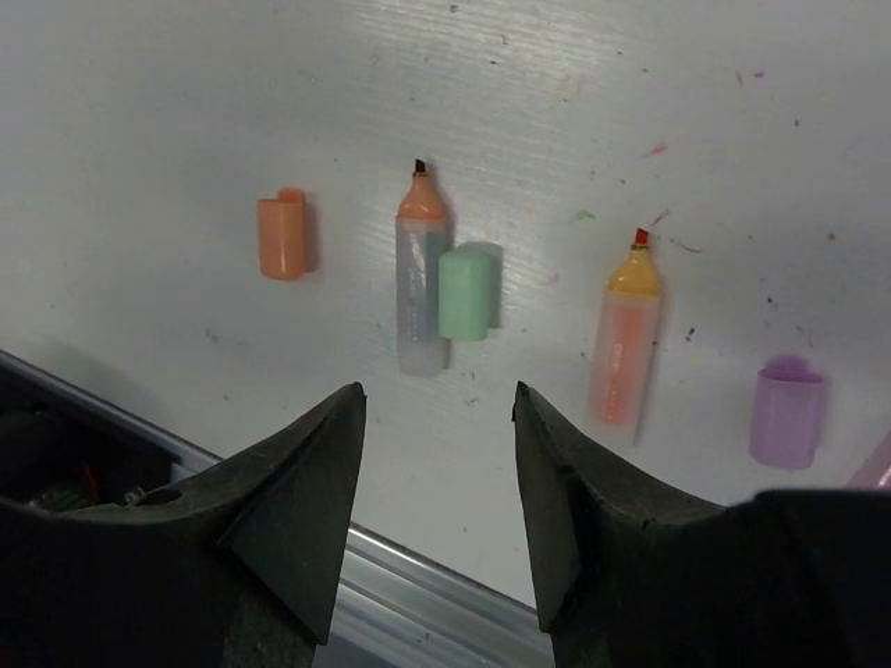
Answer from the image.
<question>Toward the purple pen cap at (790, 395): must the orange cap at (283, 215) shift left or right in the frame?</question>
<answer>right</answer>
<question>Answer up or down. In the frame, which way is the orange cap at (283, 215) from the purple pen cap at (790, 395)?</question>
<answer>up</answer>
